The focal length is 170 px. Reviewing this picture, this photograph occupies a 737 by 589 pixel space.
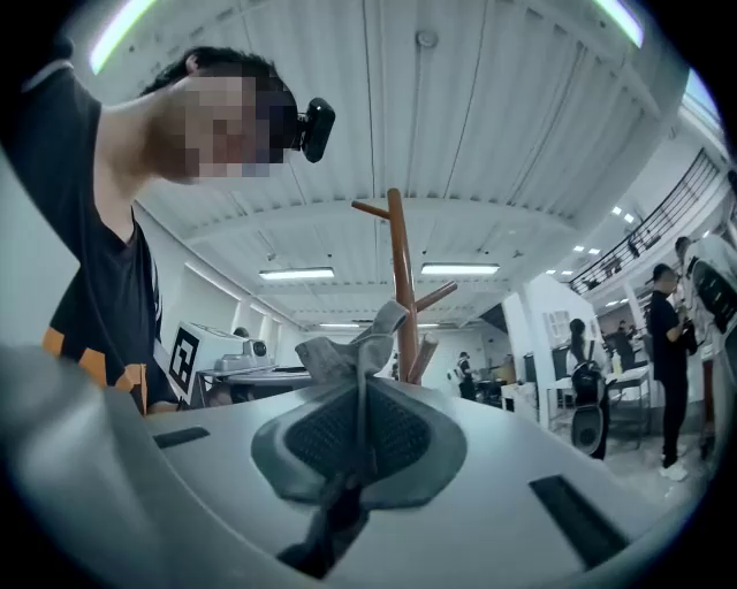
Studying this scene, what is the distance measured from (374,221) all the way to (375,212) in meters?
1.779

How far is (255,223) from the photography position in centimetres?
177.2

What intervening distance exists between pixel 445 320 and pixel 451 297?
2.915ft

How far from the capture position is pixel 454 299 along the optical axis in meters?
3.949

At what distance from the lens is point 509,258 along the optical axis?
8.503 ft

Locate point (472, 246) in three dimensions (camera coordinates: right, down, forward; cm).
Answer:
(162.3, -66.9, 241.5)

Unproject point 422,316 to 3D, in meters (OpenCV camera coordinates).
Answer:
(1.466, 0.733, 4.551)

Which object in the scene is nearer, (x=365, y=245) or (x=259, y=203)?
(x=259, y=203)

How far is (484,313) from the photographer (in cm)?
408.8

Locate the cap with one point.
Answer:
(354, 351)

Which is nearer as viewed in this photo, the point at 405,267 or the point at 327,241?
the point at 405,267

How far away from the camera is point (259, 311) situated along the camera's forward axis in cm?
364.8

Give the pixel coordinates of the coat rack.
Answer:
(400,276)

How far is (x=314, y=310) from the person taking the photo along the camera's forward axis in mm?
4533

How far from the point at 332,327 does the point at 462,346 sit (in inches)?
143.69

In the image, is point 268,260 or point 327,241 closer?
point 327,241

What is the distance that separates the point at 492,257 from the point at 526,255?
0.738 m

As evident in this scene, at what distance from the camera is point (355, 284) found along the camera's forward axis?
3.577 metres

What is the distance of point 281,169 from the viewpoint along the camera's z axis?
1363mm
